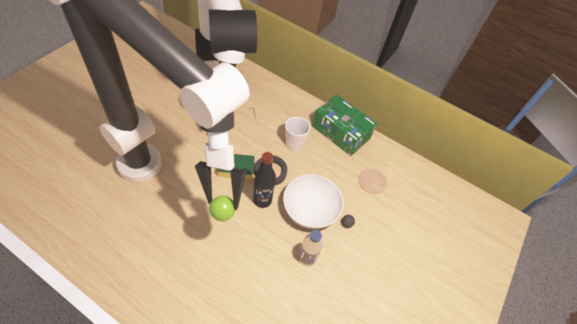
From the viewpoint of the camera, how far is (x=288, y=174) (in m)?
1.29

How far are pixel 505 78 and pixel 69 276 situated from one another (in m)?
2.56

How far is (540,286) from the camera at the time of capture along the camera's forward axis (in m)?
2.17

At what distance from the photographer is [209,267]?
1.08 meters

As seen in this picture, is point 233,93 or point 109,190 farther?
point 109,190

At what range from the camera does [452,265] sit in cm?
116.8

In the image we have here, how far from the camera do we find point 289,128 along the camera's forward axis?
52.07 inches

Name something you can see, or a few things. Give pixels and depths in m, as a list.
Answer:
- coaster (372, 181): 1.303 m
- bottle (264, 182): 1.089 m
- bowl (313, 201): 1.235 m
- ball (348, 220): 1.171 m

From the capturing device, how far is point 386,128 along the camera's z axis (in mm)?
1569

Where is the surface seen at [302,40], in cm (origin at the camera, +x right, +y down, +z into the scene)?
(5.3, -46.9, 151.5)

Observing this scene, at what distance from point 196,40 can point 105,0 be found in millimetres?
616

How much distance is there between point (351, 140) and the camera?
130.5 cm

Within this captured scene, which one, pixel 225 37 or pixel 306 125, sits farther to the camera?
pixel 306 125

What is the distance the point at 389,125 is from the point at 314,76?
359 mm

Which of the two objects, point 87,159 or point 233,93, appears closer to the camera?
point 233,93

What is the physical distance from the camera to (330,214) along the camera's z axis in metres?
1.20

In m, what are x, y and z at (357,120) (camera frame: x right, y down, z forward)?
(0.233, -0.141, 1.339)

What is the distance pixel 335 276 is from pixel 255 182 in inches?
13.74
